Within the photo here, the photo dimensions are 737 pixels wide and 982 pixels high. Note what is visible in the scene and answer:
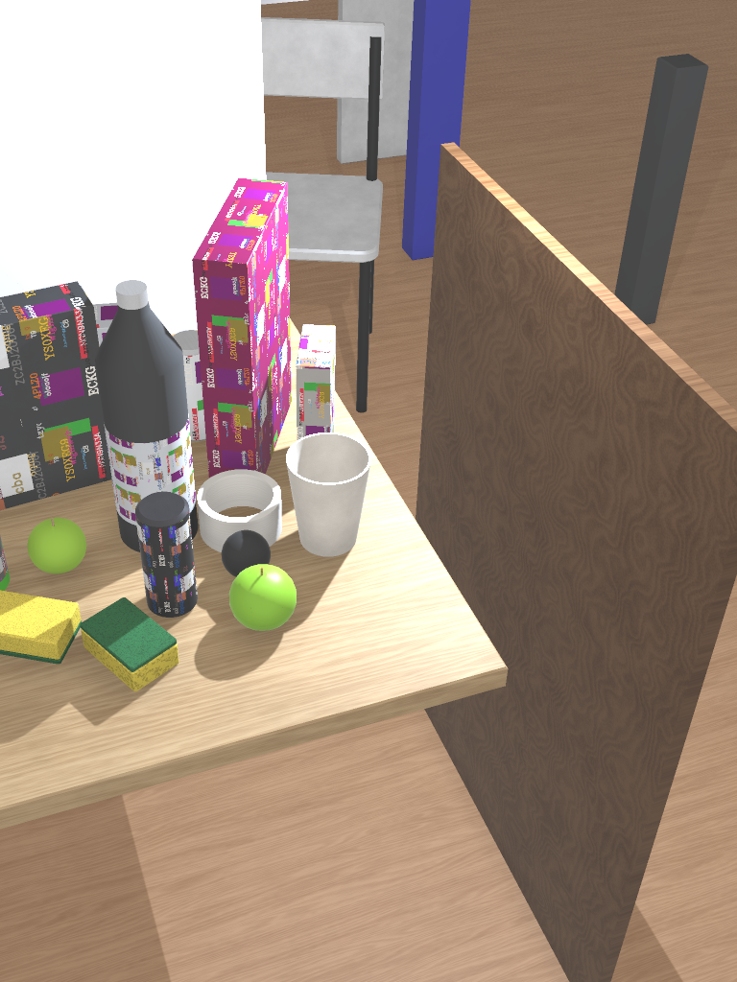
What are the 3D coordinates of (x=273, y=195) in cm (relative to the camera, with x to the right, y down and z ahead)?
(-10.6, -33.1, 131.5)

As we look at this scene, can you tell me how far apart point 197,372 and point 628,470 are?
20.35 inches

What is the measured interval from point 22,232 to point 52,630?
69.2 centimetres

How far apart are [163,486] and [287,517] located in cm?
17.0

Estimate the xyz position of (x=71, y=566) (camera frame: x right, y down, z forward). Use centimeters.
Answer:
(-31.8, 8.1, 125.7)

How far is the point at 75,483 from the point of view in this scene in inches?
54.38

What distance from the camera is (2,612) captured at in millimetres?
1185

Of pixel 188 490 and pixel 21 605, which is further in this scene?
pixel 188 490

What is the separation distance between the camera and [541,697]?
5.626 feet

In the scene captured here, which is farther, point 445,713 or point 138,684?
point 445,713

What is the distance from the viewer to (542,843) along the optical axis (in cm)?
183.2

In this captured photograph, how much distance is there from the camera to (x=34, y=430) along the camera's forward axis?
1312 millimetres

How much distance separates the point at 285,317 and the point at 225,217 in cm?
18.6

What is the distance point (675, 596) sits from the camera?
4.272 ft

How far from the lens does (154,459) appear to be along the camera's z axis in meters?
1.22

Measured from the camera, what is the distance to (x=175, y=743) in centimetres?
110.3
